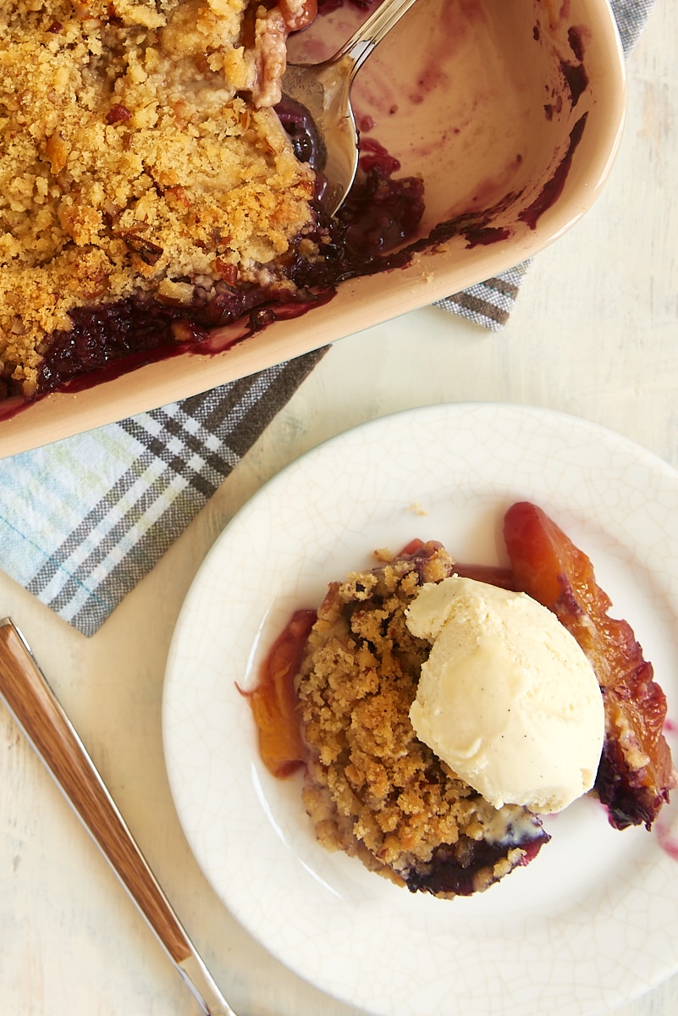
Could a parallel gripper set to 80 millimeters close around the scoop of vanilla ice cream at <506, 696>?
Yep
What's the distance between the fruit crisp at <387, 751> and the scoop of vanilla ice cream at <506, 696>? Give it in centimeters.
3.4 centimeters
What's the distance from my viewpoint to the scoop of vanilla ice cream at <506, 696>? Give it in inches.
10.4 inches
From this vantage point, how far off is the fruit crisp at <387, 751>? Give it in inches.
10.7 inches
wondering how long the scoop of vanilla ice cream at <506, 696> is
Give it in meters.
0.063 meters
